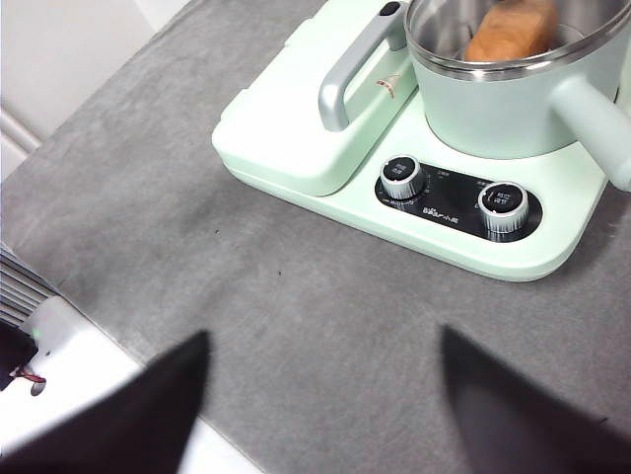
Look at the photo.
(1) If someone meant to list the orange-brown potato and the lid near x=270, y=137 from left to right but mistakenly went right to left, which would they name first, the orange-brown potato or the lid?
Solution: the orange-brown potato
(2) Once the picture is given a quarter turn to the left, is the lid positioned lower or higher than the orange-brown potato?
Solution: lower
